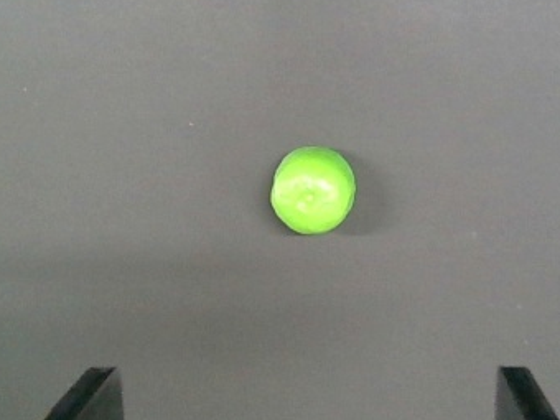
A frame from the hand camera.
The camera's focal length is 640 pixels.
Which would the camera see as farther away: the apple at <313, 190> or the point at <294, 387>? the point at <294, 387>
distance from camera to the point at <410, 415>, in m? 0.660 m
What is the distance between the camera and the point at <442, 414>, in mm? 655 mm
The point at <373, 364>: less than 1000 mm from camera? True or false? true
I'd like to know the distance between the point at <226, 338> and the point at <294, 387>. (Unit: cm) 8.6 cm
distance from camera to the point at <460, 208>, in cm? 60.6 cm
